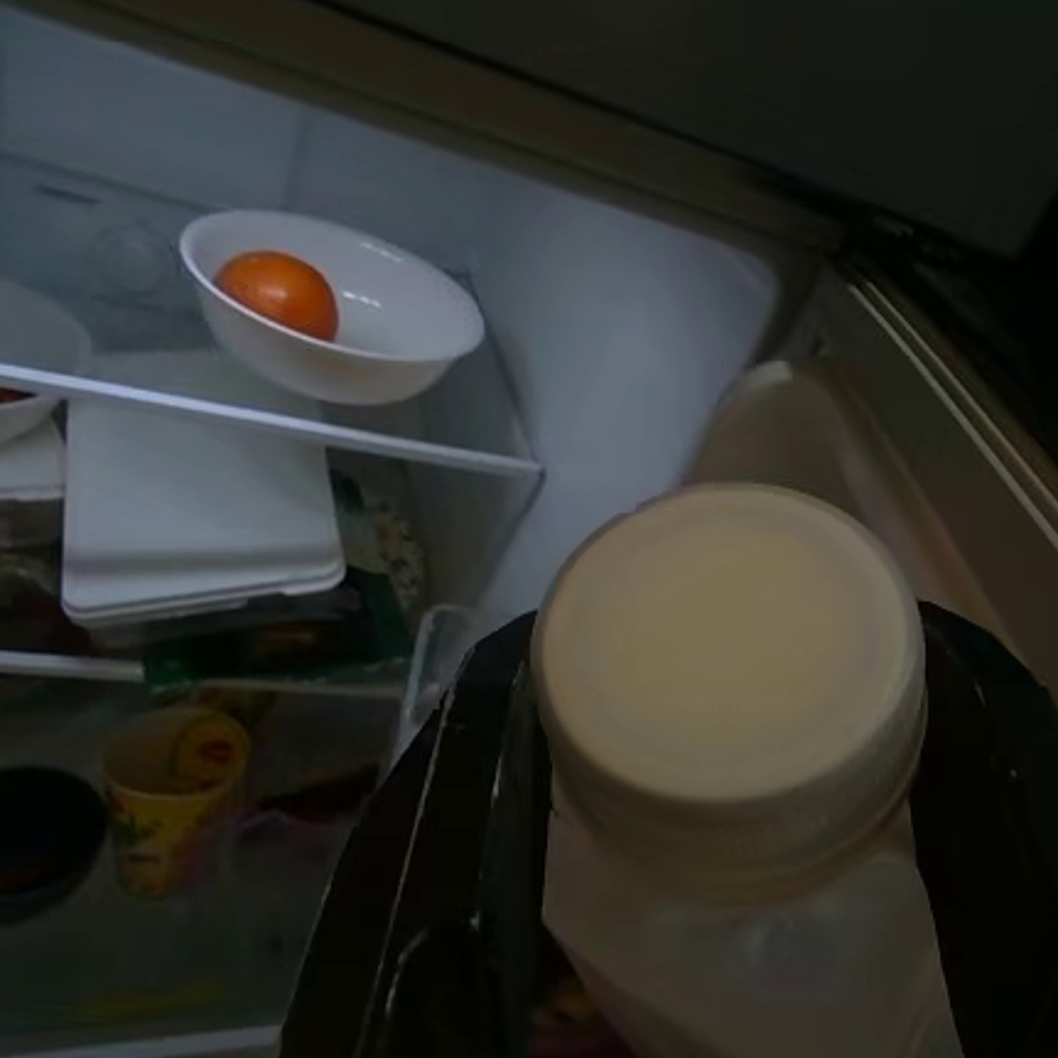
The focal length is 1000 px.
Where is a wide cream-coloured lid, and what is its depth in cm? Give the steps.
Pixel: (730, 644)
Opposite edges: (727, 484), (727, 892)
Size in pixels = 892 − 484 = 408 px
Actual size ≈ 3.8 cm
Depth = focal length × actual size ÷ size in pixels = 1000 × 3.8 ÷ 408 = 9.3 cm
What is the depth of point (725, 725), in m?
0.081
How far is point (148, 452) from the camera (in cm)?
57.6
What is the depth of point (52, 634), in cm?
59.2
